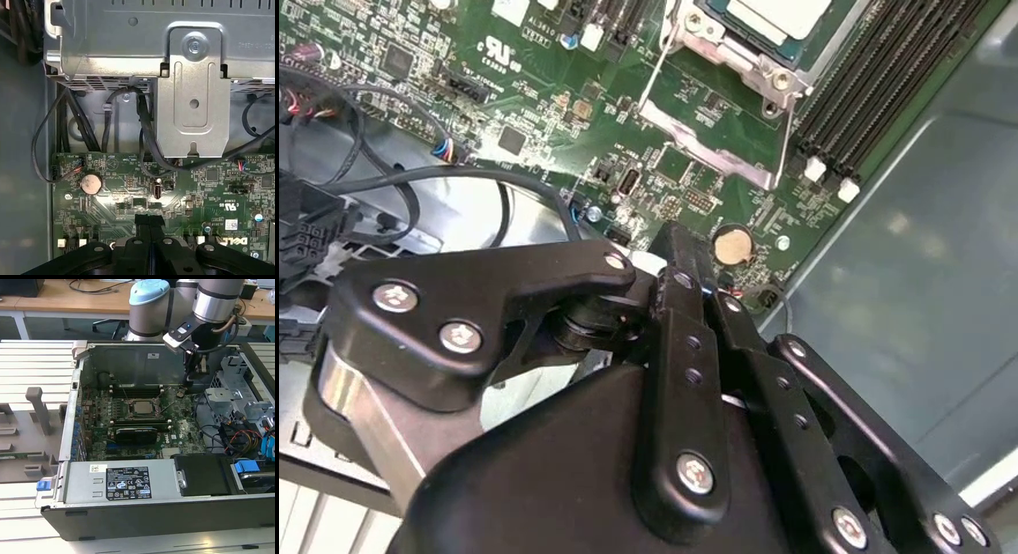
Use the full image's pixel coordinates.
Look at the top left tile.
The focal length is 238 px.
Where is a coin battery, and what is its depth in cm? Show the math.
Position in the image: (90, 182)
Endpoints: (84, 176), (99, 191)
Apparent size = sqrt((99 - 84)^2 + (191 - 176)^2) = 21 px
True size: about 2.2 cm
Depth = focal length * true size / apparent size = 238 * 2.2 / 21 = 24.9 cm
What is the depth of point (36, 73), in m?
0.201
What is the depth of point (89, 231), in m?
0.244
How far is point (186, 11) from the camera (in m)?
0.152
